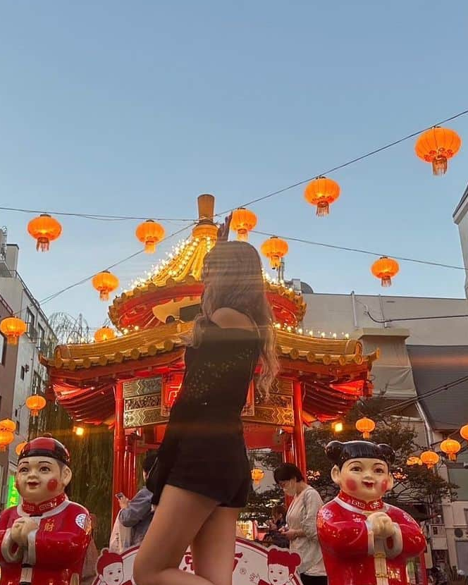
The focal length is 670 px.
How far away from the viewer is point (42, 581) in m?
3.00

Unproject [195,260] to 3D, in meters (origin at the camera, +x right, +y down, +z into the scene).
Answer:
(-0.60, -0.48, 10.32)

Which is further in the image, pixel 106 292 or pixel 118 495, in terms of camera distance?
pixel 106 292

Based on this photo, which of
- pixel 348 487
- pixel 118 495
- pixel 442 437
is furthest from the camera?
pixel 442 437

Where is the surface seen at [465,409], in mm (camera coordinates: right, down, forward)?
(10294, 5247, 30278)

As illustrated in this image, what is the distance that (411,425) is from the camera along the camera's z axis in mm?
30626

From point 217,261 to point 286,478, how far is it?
14.7ft

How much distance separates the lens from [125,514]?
5.66 metres

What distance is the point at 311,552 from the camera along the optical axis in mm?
6176

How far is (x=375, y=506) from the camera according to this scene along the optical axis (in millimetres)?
3325

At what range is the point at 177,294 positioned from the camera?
1002 cm

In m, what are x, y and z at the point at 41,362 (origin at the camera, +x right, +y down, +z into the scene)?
(-2.83, 1.03, 9.61)

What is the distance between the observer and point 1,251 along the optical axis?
1536 inches

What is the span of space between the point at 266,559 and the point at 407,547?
2.27 ft

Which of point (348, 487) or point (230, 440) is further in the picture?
point (348, 487)

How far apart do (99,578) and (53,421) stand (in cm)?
1672

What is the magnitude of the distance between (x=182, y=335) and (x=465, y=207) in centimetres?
2018

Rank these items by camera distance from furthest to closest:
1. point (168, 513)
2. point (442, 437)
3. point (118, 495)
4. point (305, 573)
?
point (442, 437) → point (118, 495) → point (305, 573) → point (168, 513)

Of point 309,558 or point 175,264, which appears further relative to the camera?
point 175,264

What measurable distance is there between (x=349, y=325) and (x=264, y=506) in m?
15.3

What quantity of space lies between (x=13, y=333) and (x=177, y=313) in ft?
23.0

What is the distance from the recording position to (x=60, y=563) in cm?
303

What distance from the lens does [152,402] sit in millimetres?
8914
